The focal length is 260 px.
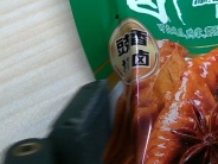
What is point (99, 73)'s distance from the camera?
4.65 inches

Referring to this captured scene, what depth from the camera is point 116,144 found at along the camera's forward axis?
0.09m

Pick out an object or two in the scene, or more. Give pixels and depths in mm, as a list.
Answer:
- pouch (202, 137): 90 mm

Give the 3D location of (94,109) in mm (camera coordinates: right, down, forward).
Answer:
(-4, 8, 79)

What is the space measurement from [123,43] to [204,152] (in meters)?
0.06

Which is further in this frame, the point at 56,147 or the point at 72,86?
the point at 72,86

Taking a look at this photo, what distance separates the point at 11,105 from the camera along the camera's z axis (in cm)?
12.0

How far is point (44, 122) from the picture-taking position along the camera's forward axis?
11.5cm

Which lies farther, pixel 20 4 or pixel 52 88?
pixel 20 4

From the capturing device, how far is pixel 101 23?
0.12 meters

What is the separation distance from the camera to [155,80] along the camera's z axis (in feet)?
0.33

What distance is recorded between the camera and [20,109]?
0.390ft

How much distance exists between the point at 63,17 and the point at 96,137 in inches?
3.07

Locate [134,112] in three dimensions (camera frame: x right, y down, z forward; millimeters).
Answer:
(10, 12, 98)

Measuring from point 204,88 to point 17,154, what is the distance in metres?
0.07

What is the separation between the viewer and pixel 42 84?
12.2 cm

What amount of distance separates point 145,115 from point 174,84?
0.056ft

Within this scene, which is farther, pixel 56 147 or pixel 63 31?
pixel 63 31
